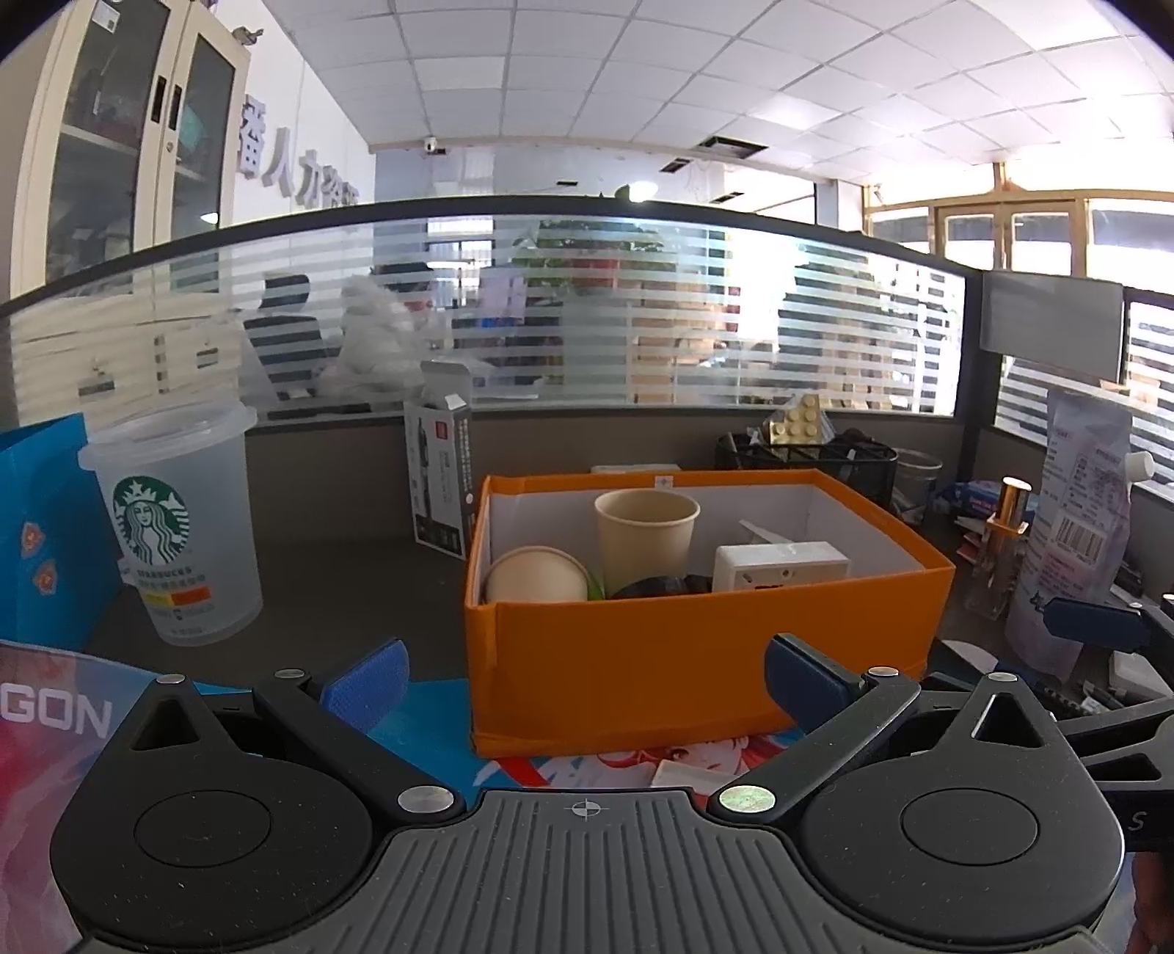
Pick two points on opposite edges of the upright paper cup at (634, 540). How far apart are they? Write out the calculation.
Physical size: about 6.4 cm
Opposite edges: (599, 544), (692, 534)
Size in pixels = sqrt((692 - 599)^2 + (544 - 534)^2) = 94 px
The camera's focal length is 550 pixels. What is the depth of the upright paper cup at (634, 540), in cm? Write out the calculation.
Distance from the camera = focal length * physical size / size in pixels = 550 * 6.4 / 94 = 37.4 cm
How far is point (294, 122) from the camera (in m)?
2.086
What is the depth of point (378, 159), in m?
3.916
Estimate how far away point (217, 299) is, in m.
0.443
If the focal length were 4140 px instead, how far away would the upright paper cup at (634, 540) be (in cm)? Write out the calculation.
Distance from the camera = focal length * physical size / size in pixels = 4140 * 6.4 / 94 = 281.9 cm
